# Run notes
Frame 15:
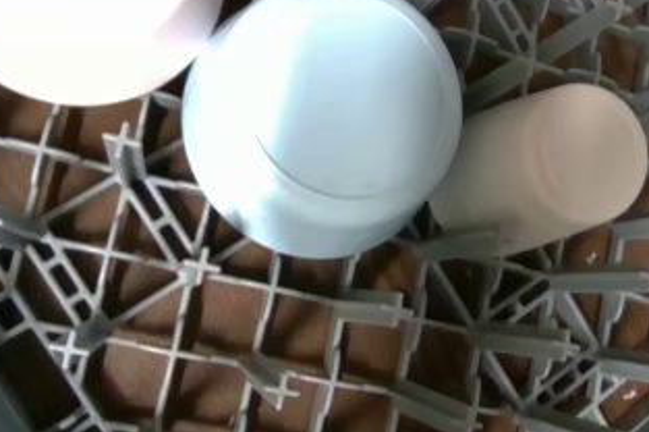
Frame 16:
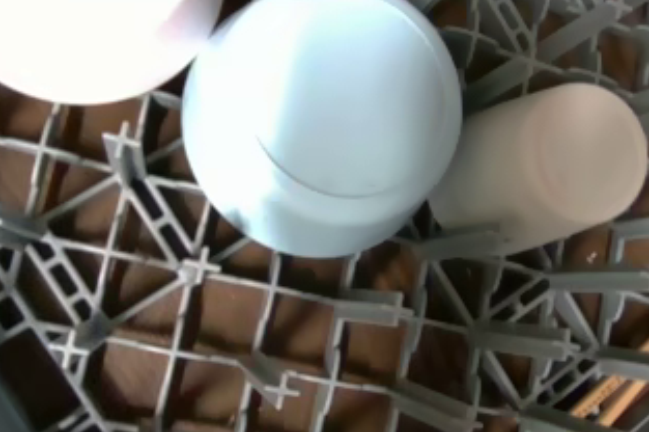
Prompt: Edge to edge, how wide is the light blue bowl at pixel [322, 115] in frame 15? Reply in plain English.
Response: Best guess: 101 mm.

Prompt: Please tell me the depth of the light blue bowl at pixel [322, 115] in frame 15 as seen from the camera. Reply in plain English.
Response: Depth: 252 mm.

